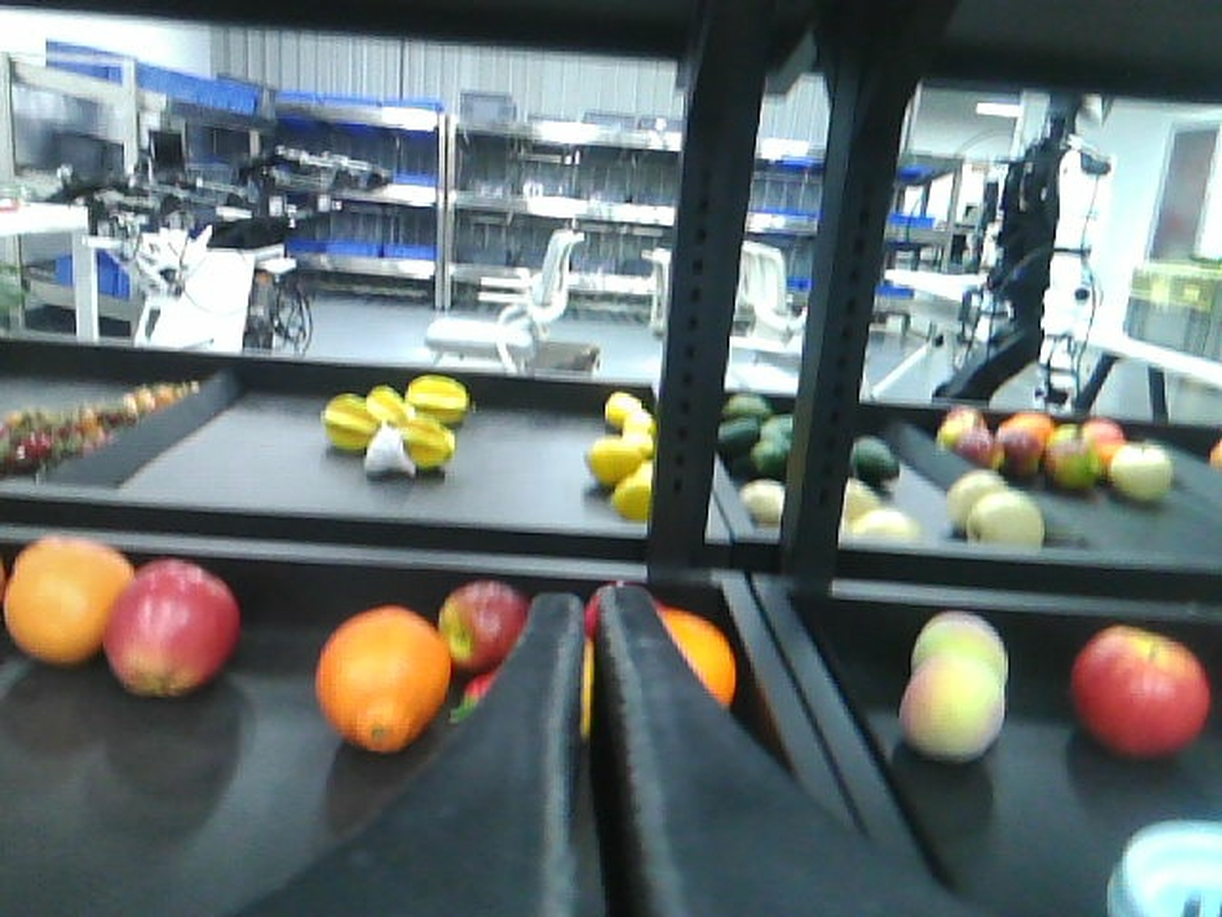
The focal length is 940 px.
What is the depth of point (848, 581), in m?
0.95
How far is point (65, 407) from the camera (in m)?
1.45
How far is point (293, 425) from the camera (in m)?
1.45
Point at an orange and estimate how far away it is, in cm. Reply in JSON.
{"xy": [380, 675], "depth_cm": 65.5}
